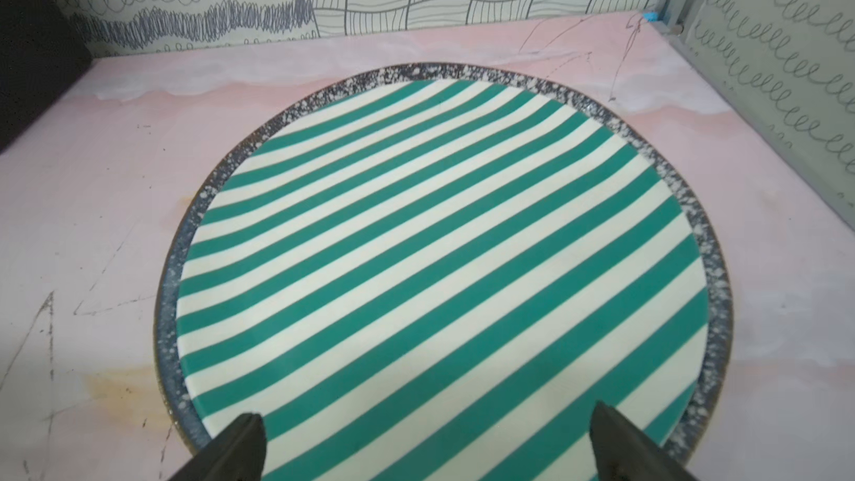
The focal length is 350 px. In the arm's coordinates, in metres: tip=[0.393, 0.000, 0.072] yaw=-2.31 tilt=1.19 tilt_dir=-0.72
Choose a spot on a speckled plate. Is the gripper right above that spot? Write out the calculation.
Speckled plate: at (446, 266)
Spot straight below the gripper: (428, 461)
Offset right in the image ~ 0.009 m
Offset up in the image ~ 0.080 m
Image right, in the arm's axes = (cos(yaw), sin(yaw)) = (cos(-2.31), sin(-2.31)) = (-0.674, -0.739)
Image up, in the arm's axes = (-sin(yaw), cos(yaw)) = (0.739, -0.674)
Move = offset right * image right + offset up * image up = 0.009 * (-0.674, -0.739) + 0.080 * (0.739, -0.674) = (0.053, -0.061) m
Target = tip + move = (0.393, 0.000) + (0.053, -0.061) = (0.446, -0.061) m
Distance to move = sqrt(0.053**2 + (-0.061)**2) = 0.081 m
Lined up (within 0.02 m)? 0.081 >= 0.02, so no
